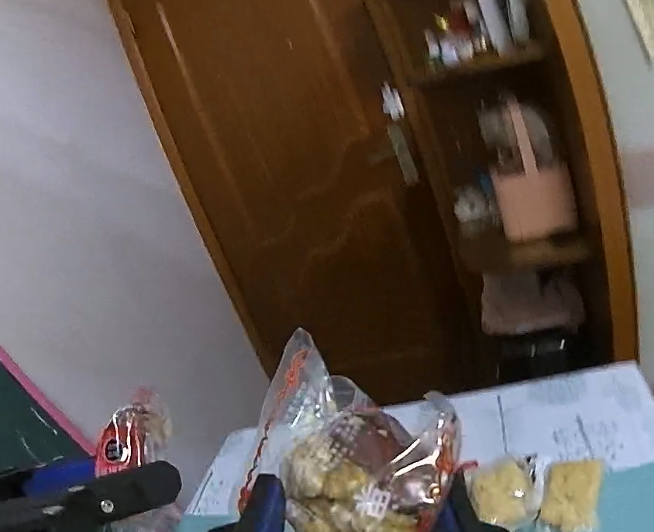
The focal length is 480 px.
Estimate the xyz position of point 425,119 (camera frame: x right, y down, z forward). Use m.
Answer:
(0.290, -0.456, 1.378)

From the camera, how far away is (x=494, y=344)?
1.235 metres

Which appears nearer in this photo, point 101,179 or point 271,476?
point 271,476

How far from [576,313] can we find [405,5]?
1.007m

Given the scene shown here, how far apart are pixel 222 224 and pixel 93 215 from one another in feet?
1.745

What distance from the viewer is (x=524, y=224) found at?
97.1 cm

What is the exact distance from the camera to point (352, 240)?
63.00 inches

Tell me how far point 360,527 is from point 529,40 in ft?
3.041

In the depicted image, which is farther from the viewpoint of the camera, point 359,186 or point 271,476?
point 359,186

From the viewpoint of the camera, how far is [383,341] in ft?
5.606

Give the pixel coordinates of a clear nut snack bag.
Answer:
(363, 503)

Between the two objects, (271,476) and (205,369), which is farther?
(205,369)

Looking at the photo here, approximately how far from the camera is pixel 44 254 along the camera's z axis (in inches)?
42.30

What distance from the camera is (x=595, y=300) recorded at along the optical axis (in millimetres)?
945

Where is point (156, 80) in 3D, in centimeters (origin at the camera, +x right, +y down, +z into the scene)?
(-61.4, -69.9, 156.4)

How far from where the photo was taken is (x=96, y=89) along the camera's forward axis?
1357 mm

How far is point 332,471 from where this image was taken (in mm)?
102

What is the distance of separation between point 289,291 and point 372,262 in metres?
0.333
